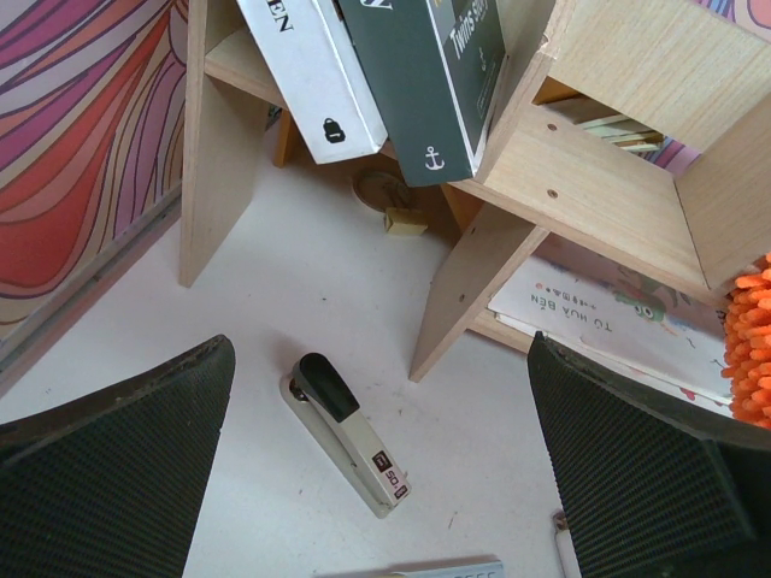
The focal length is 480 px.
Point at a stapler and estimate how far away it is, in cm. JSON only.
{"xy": [349, 434], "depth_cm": 39.1}
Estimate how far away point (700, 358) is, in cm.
45.6
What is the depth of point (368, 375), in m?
0.48
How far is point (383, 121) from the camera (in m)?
0.26
